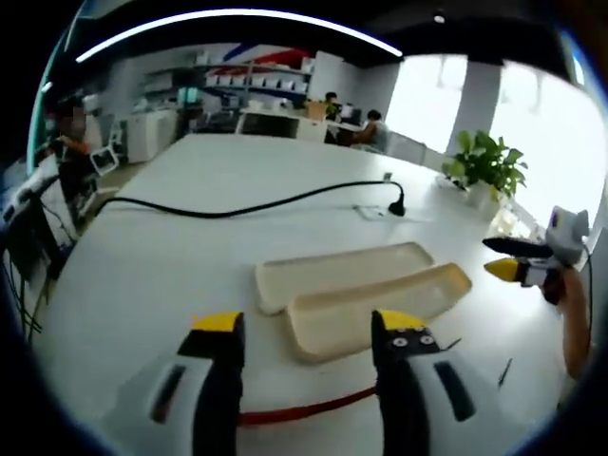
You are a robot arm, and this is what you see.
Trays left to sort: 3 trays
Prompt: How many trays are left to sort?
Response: There are 3 trays left to sort.

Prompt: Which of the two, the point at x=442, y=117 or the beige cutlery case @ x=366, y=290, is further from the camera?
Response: point at x=442, y=117

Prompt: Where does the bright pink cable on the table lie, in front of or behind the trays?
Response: The cable lying behind the trays is black, not bright pink.

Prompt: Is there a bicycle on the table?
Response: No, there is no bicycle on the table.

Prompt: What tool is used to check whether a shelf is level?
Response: A spirit level

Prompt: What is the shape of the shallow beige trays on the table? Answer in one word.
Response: Rectangular

